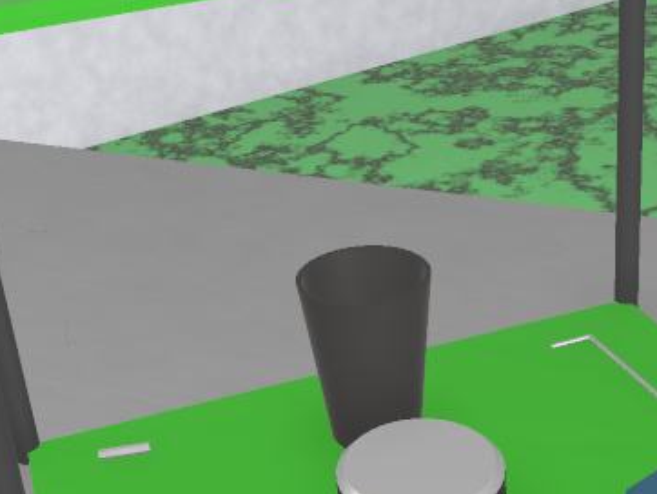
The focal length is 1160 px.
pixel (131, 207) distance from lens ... 1.04m.
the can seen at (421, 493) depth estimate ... 0.56m.
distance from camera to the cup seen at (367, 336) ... 0.61m.
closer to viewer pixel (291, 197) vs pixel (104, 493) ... Pixel (104, 493).
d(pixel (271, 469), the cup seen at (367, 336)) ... 0.10m.
